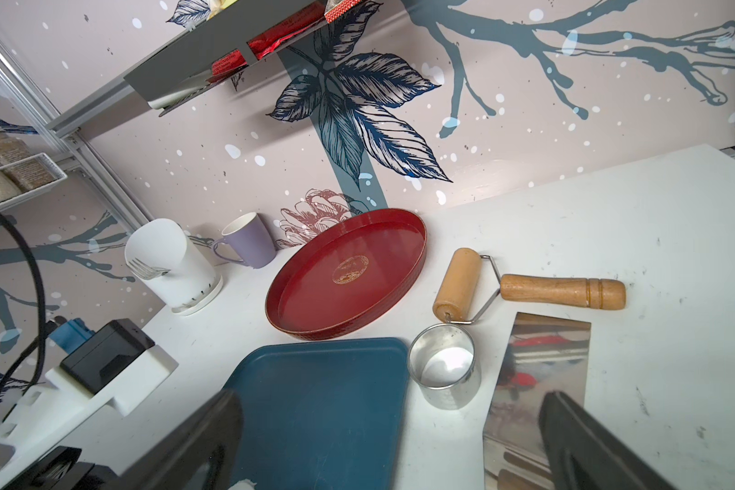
- the wooden rolling pin at pixel (581,292) camera depth: 30.8 centimetres
- the wooden rolling pin at pixel (581,292) L/R: right
